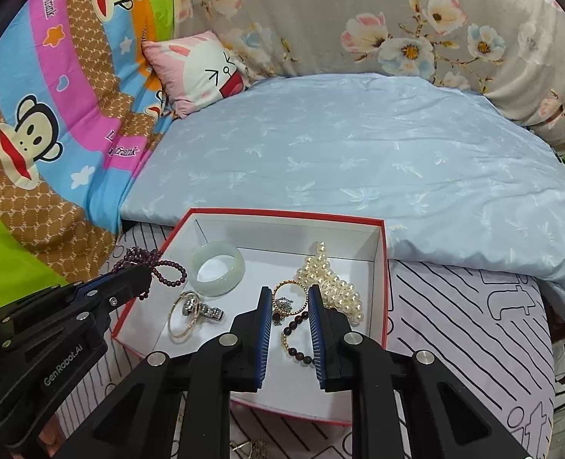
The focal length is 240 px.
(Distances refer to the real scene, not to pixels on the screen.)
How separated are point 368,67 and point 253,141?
25.79 inches

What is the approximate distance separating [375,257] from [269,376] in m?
0.166

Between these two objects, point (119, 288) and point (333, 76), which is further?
point (333, 76)

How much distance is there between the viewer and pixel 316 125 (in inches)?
18.67

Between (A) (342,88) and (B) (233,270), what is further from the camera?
(A) (342,88)

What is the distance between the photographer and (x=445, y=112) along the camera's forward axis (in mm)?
508

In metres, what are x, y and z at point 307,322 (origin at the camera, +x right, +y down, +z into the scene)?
(0.024, 0.091, 0.220)

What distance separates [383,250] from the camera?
19.5 centimetres

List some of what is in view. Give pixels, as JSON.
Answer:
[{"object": "jade bangle", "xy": [218, 269]}, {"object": "pearl strand", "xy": [330, 281]}, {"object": "thin gold bangle", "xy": [183, 321]}, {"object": "monkey blanket", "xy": [41, 132]}, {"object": "gold ring", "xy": [290, 287]}, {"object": "dark bead bracelet", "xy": [295, 340]}]

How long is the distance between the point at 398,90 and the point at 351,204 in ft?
2.116

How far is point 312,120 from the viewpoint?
0.498m

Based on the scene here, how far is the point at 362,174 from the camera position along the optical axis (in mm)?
326

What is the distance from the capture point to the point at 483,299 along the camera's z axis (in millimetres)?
189

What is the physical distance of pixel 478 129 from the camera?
0.444 m

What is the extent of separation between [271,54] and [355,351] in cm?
103.4

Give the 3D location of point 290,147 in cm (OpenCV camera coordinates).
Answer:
(1.3, -14.6, 40.8)

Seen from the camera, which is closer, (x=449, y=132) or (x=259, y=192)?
(x=259, y=192)

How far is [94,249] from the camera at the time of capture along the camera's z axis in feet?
1.195
